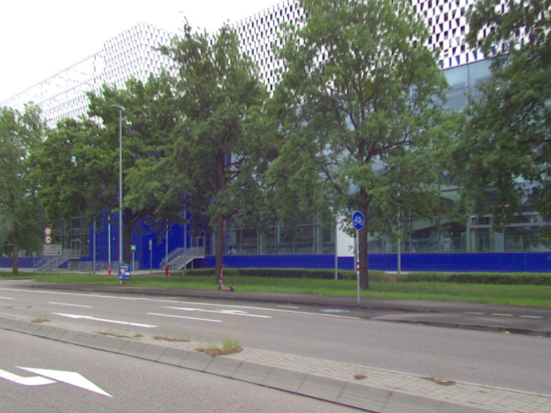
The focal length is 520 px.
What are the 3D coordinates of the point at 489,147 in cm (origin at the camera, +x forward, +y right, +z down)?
(1682, 696, -184)

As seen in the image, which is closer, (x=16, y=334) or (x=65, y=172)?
(x=16, y=334)

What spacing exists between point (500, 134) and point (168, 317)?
11650 millimetres

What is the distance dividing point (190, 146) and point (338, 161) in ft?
32.2

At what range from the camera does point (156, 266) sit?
6178cm

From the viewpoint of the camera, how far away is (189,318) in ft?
43.8

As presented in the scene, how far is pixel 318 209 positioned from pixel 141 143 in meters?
14.3

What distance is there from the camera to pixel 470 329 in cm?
1150

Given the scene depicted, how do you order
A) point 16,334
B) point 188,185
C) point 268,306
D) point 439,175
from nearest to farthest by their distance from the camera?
point 16,334 → point 268,306 → point 439,175 → point 188,185

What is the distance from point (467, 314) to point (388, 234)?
546 inches

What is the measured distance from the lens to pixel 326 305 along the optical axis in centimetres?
1703

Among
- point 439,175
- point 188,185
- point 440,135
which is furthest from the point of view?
point 188,185

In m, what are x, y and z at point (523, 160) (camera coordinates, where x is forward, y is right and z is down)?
(16.10, 7.71, -1.38)

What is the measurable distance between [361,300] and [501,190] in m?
6.52

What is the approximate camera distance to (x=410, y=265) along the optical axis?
1762 inches

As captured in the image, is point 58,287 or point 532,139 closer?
point 532,139

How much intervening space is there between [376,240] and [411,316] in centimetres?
1371

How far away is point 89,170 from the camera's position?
104ft

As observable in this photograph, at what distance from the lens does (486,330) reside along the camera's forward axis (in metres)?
11.2

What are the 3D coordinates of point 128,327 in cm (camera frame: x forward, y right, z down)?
(1119, -320, 255)

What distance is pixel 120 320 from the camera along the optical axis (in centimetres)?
1297

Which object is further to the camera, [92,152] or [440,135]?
[92,152]

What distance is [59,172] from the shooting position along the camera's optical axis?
35.1m
